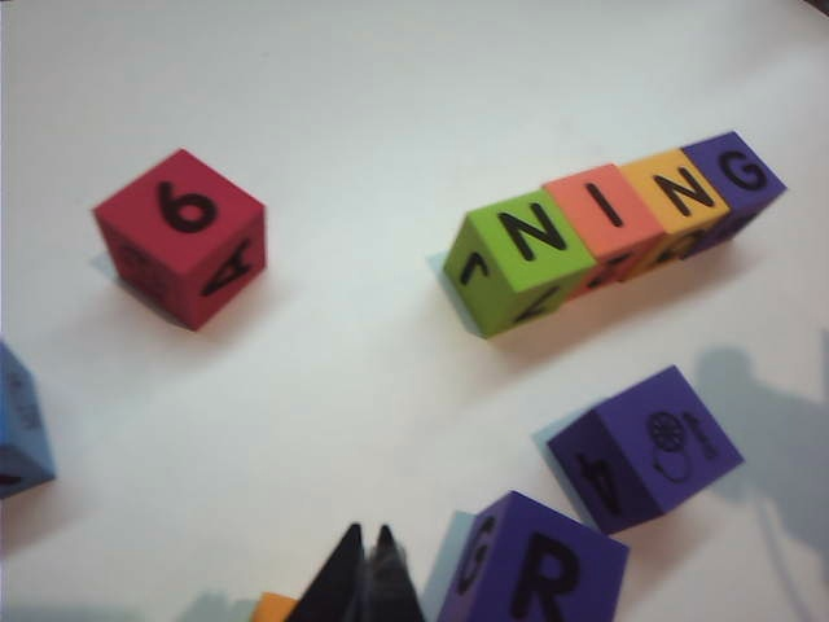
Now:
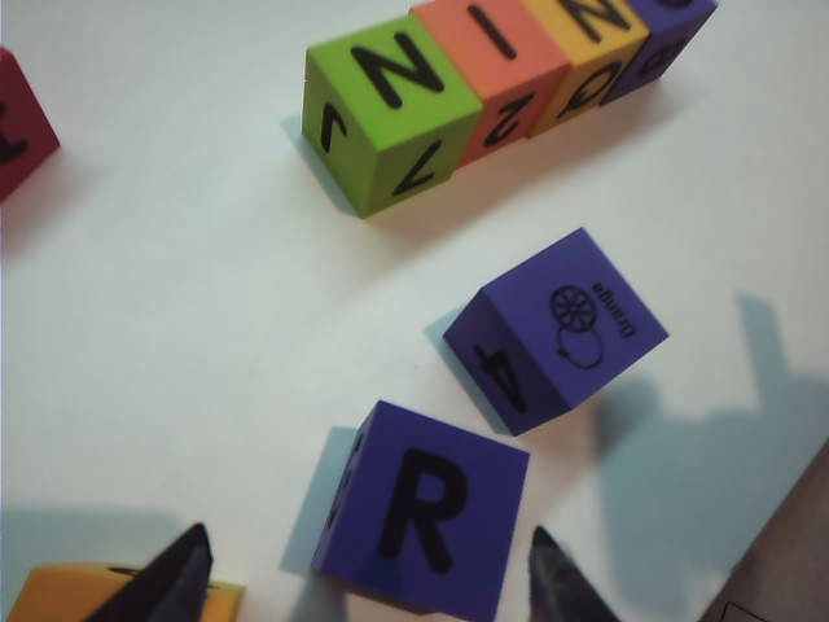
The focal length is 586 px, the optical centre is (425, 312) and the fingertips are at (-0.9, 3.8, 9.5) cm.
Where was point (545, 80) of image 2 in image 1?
[644, 244]
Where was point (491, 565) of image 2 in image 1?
out of view
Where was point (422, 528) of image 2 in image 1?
[544, 599]
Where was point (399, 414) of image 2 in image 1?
[529, 503]
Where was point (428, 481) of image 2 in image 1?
[549, 561]
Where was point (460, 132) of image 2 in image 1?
[575, 280]
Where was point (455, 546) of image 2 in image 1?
[568, 617]
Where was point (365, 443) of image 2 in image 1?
[501, 524]
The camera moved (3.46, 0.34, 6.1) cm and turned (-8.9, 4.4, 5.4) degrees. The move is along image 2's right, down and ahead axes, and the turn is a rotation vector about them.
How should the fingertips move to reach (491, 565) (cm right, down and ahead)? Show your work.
Match in image 1: out of view, so can't triangulate
Estimated depth ≈ 16.7 cm
Right of the camera = (x - centre x) · depth / focal length = (491 - 425) · 16.7 / 586 = 1.9 cm
Down from the camera = (y - centre y) · depth / focal length = (565 - 312) · 16.7 / 586 = 7.2 cm
From the fingertips = (right, down, depth) - fingertips = (1.9, 7.2, 16.7) - (-0.9, 3.8, 9.5) = (2.8, 3.4, 7.2) cm
Would the fingertips close on that exact spot? no
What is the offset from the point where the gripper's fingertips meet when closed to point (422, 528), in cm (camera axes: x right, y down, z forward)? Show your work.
Match in image 1: (544, 599)
Lens distortion: small
Without the rotation = (544, 599) rotated by (8.9, -4.4, -5.4) degrees = (513, 481)
Parallax in x = 513 - 422 = 91 px
Pixels from centre = 513 - 425 = 88 px
Depth = (focal length · move right - pixels from centre · move ahead) / parallax = (586 · 3.46 - 88 · 6.1) / 91 = (2027.56 - 536.8) / 91 = 1490.76 / 91 = 16.4 cm
Right of the camera = (x - centre x) · depth / focal length = (422 - 425) · 16.4 / 586 = -0.1 cm
Down from the camera = (y - centre y) · depth / focal length = (528 - 312) · 16.4 / 586 = 6.0 cm
From the fingertips = (right, down, depth) - fingertips = (-0.1, 6.0, 16.4) - (-0.9, 3.8, 9.5) = (0.8, 2.2, 6.9) cm
Would the fingertips close on that exact spot? no
